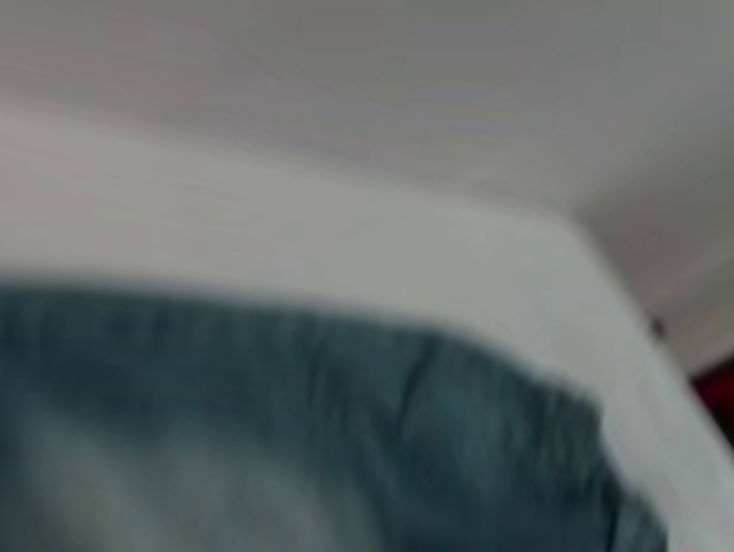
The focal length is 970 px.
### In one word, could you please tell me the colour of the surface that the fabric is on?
White

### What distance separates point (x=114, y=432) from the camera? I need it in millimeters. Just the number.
326

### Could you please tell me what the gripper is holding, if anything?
No gripper or held object is visible

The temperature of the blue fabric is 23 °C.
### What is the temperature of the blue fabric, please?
23 °C

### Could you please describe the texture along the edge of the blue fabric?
The edge of the blue fabric looks wrinkled and gathered.

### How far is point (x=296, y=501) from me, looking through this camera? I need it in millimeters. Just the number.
374

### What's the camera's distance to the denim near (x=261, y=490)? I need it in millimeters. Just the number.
364

